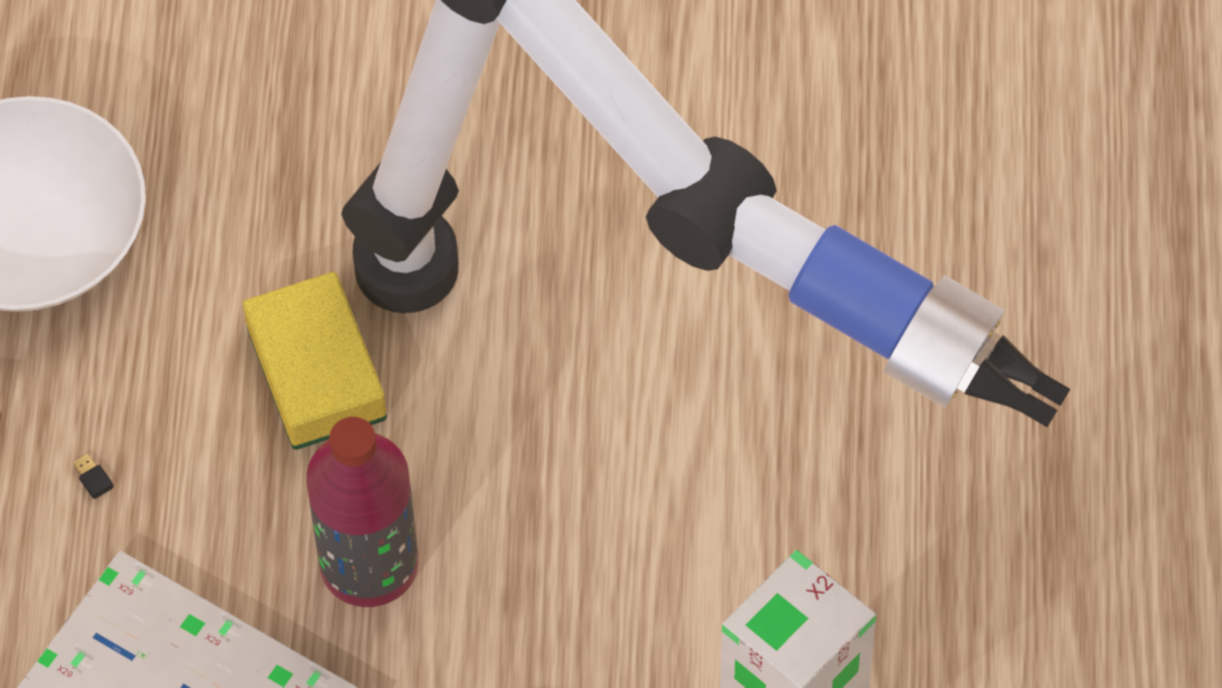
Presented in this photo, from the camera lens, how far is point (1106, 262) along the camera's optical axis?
10.446ft

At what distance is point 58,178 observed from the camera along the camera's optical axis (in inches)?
126.76

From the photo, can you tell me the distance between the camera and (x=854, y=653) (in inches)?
112.18

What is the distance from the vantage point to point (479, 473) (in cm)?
310.8

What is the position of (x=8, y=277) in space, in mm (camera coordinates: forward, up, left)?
(3183, 48, 429)

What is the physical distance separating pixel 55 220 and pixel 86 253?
1.47 inches

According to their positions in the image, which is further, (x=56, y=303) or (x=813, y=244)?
(x=56, y=303)

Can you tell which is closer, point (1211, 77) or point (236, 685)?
point (236, 685)

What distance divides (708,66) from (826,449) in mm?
324

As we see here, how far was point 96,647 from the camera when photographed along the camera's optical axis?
302.5cm

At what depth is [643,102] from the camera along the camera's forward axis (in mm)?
2739

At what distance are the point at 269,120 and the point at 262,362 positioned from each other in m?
0.211

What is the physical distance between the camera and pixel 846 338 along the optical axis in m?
3.157

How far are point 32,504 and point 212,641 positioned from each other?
176 millimetres

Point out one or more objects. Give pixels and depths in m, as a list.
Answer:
- bottle (362, 515): 2.943 m

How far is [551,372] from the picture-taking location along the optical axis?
314.6cm

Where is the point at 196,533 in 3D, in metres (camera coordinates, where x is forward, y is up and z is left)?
(3.088, -0.131, 0.286)

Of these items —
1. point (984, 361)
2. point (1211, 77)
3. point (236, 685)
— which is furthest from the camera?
point (1211, 77)
